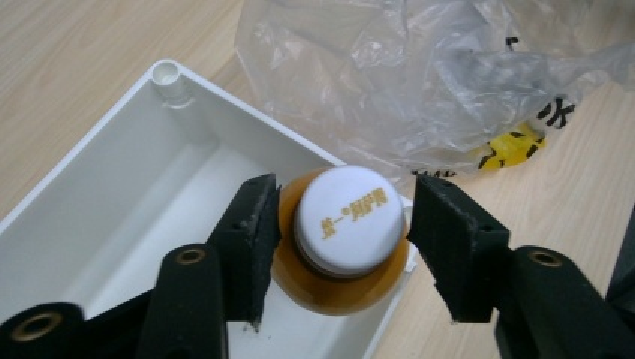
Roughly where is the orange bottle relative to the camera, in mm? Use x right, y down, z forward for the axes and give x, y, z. (6, 19, 82)
